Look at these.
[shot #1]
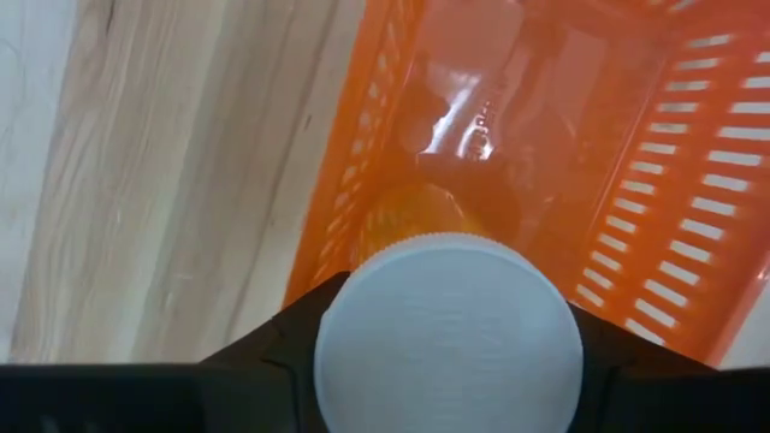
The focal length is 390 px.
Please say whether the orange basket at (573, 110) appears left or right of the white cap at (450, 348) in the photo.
right
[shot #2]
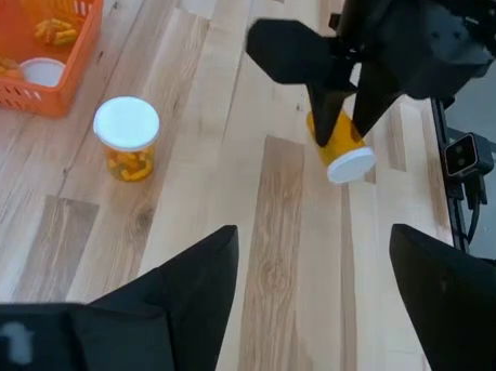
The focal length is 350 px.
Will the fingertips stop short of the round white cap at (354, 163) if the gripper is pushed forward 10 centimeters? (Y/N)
Y
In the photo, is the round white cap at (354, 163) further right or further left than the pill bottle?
right
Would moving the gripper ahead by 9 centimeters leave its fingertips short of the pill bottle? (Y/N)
Y
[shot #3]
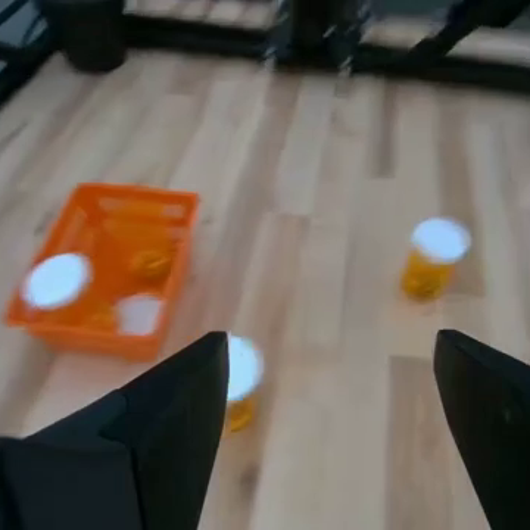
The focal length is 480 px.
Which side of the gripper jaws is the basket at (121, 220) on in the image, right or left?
left
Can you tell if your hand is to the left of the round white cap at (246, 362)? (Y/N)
N
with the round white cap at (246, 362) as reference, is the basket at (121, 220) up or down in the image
up
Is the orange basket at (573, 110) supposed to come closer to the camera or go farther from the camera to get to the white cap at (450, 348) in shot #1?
closer
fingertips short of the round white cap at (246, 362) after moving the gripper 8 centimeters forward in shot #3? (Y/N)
Y
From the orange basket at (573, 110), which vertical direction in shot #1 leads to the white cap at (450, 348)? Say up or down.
down
